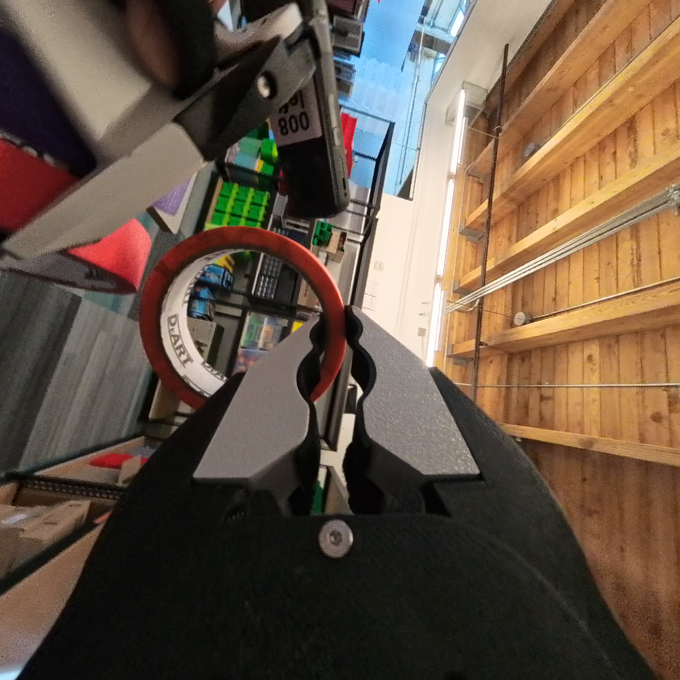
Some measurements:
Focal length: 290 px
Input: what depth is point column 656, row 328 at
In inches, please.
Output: Around 72.8 inches.
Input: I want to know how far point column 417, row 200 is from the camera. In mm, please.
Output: Around 4139 millimetres.
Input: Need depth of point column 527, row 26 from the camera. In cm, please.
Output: Around 347.8 centimetres.
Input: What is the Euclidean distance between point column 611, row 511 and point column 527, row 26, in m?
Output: Around 5.232 metres.
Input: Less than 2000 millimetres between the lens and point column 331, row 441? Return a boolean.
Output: False
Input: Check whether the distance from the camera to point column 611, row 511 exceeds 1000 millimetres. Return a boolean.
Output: True
